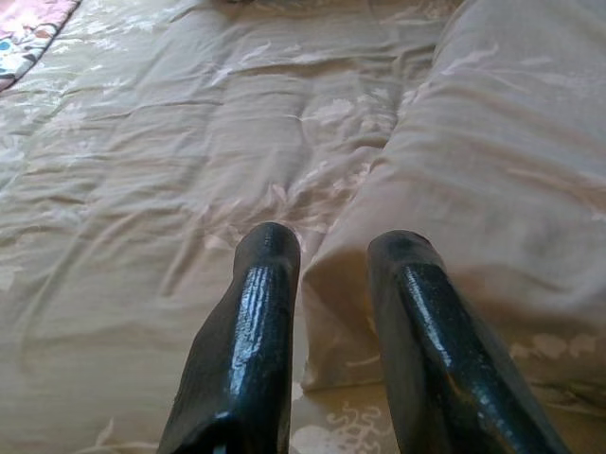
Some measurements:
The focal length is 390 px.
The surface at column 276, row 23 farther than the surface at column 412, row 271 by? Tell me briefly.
Roughly 67.0 centimeters farther from the camera.
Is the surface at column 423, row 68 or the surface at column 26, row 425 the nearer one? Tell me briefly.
The surface at column 26, row 425, by the look of it.
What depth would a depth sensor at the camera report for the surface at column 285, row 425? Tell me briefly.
6.1 centimeters from the camera.
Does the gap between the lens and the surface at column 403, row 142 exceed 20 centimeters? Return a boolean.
true
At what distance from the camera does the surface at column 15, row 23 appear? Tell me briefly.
Somewhere near 82.6 centimeters.
